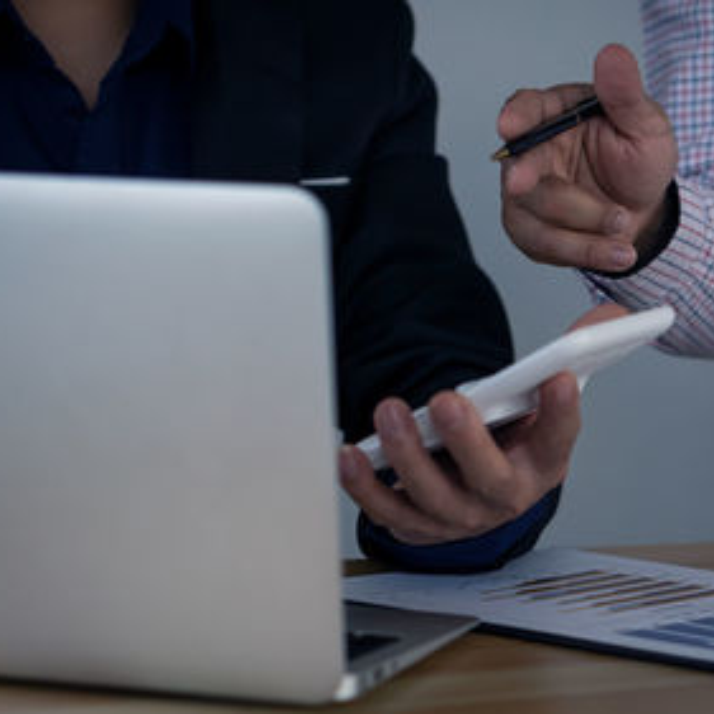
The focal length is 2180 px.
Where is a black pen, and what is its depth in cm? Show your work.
Location: (552, 128)
Edge pixels: (491, 158), (598, 102)
Apparent size = sqrt((598 - 491)**2 + (158 - 102)**2) = 121 px
True size ~ 6.2 cm
Depth = focal length * true size / apparent size = 2180 * 6.2 / 121 = 111.7 cm
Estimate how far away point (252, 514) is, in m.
0.821
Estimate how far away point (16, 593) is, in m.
0.850
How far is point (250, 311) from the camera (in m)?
0.804
